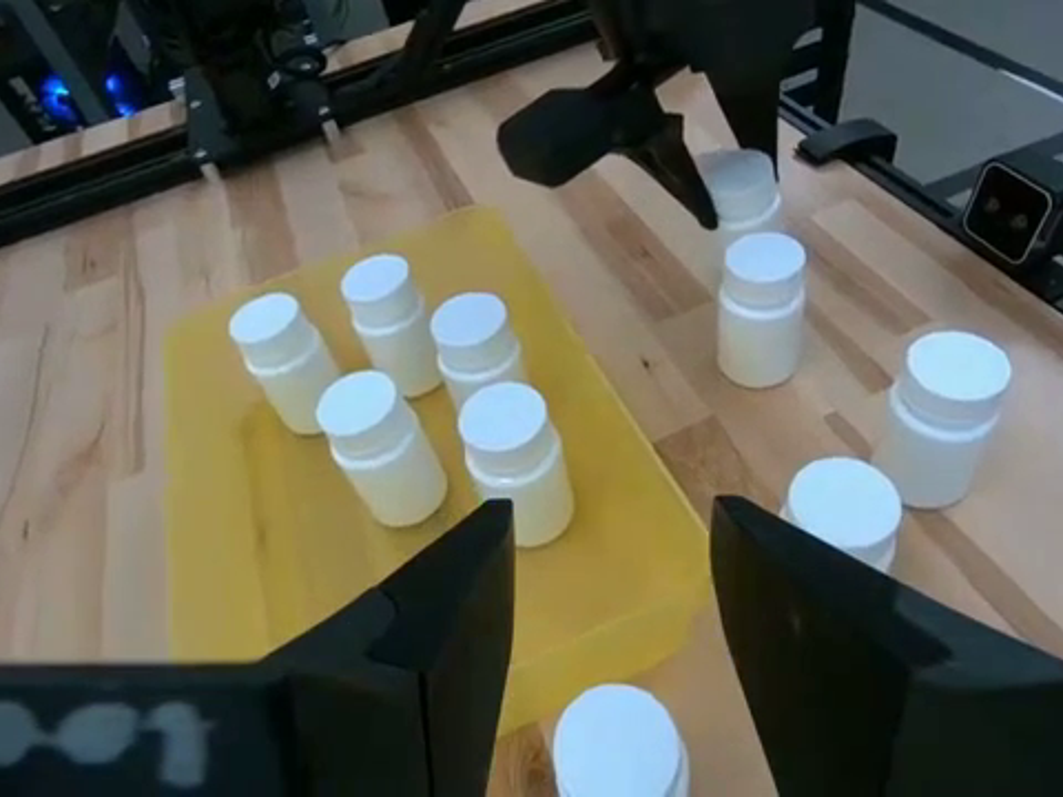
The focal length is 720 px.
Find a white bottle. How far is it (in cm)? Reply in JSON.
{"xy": [384, 454], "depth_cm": 30.1}
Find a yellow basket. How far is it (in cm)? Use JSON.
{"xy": [280, 550], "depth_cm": 34.5}
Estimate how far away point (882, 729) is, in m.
0.060
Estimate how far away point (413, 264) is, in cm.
40.0
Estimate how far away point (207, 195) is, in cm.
58.9
